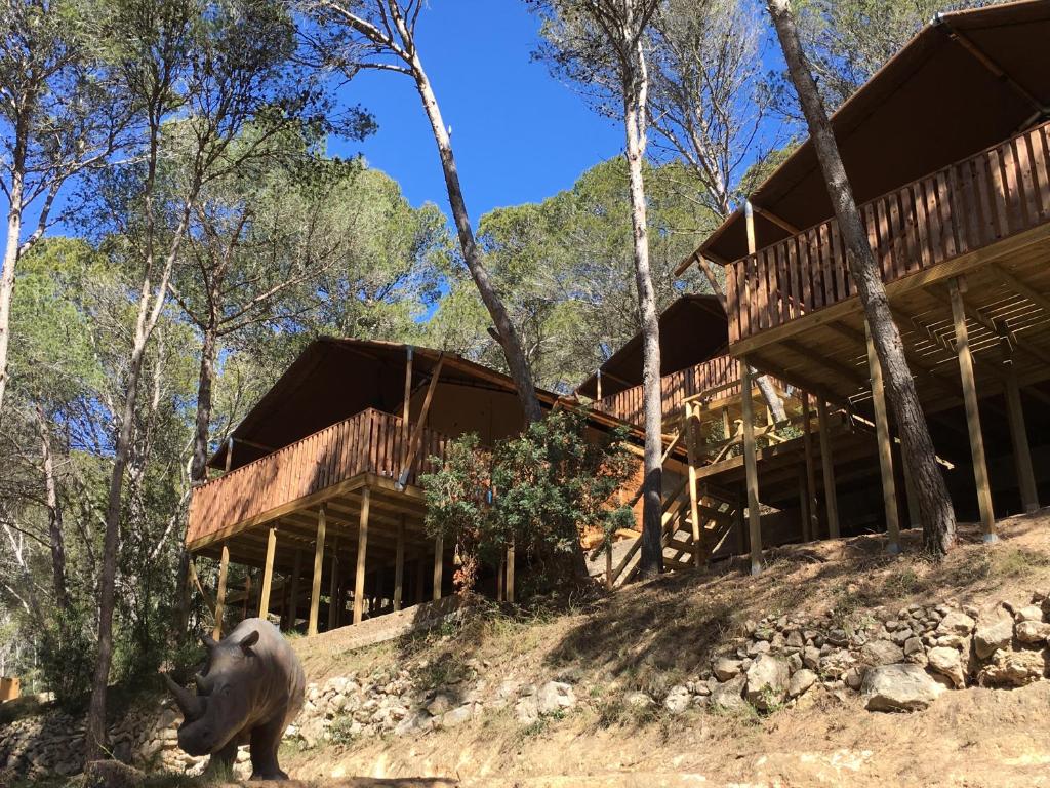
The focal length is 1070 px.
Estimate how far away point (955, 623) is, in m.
9.445
